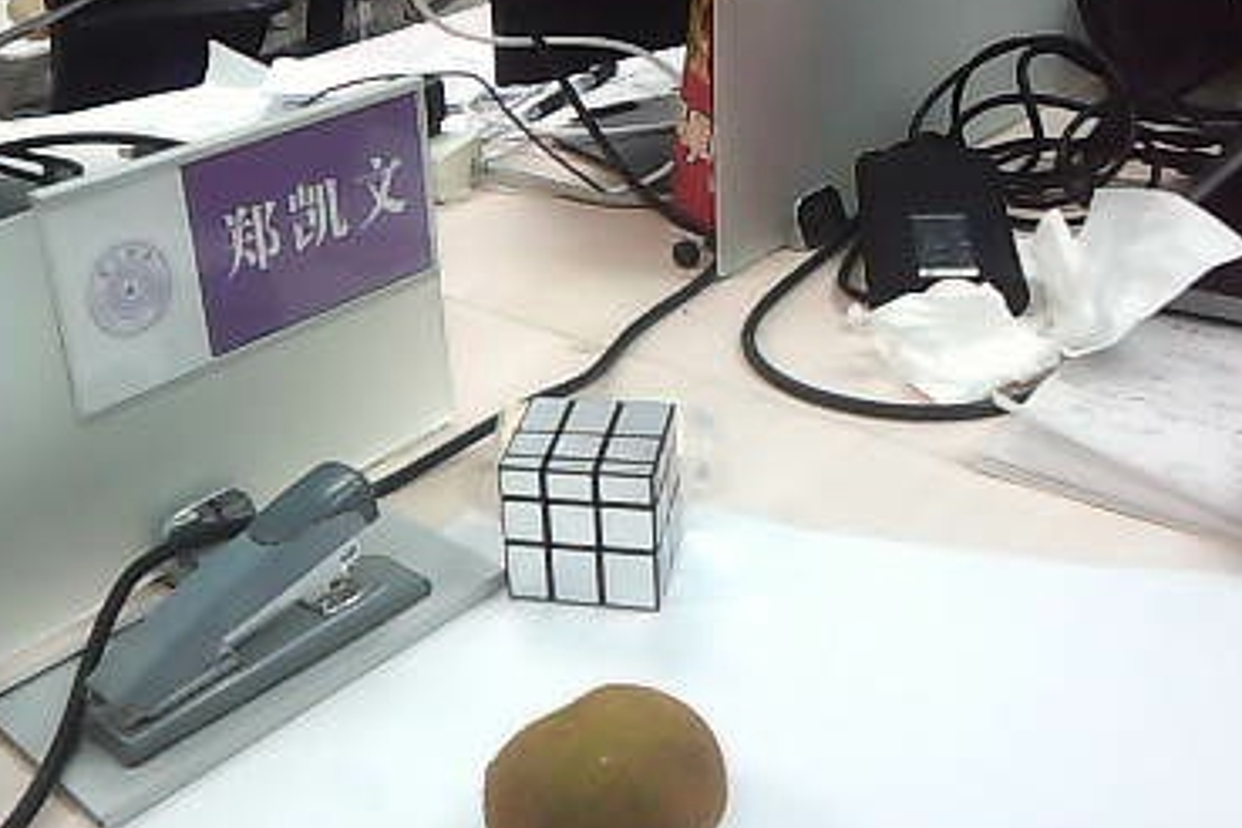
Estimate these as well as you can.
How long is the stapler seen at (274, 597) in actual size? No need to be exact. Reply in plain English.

About 11 centimeters.

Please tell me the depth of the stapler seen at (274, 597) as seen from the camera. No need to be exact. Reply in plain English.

Estimated at 53 centimeters.

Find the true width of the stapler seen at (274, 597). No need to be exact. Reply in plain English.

Just about 5 centimeters.

